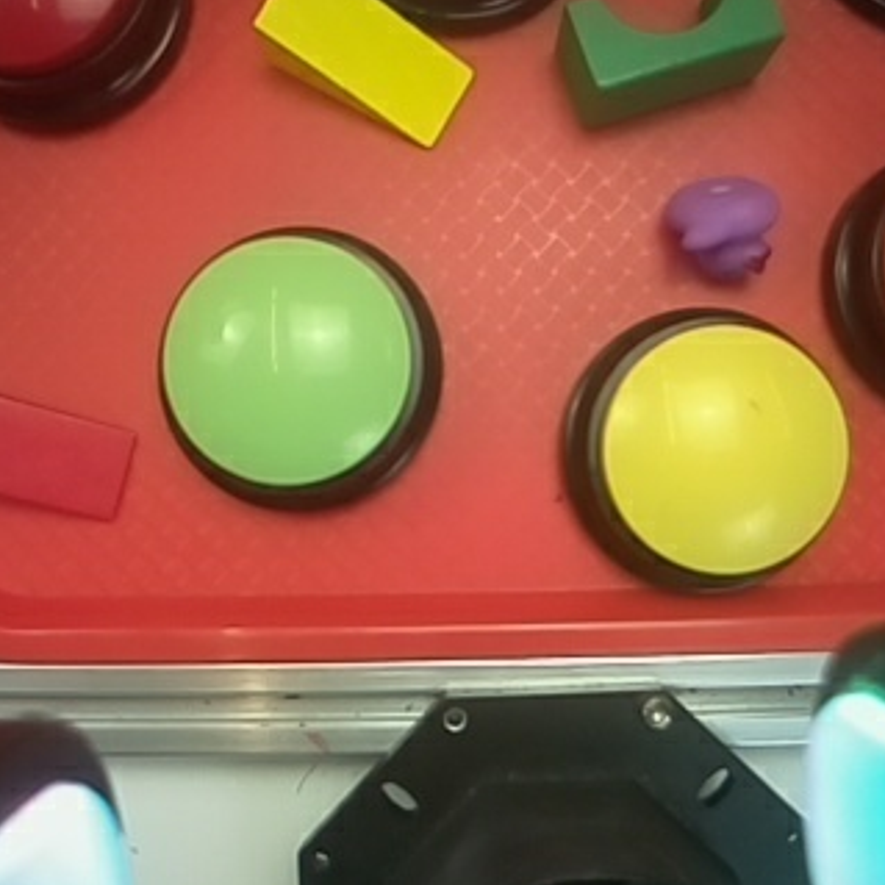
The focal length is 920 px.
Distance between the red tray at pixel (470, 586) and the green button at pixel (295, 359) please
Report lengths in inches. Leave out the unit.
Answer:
3.5
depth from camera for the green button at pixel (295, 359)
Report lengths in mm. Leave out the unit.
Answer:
255
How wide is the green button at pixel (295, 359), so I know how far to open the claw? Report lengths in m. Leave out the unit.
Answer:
0.079
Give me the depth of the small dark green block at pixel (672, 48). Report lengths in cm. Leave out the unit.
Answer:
26.4
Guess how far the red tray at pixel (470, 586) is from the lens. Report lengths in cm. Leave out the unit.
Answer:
28.8
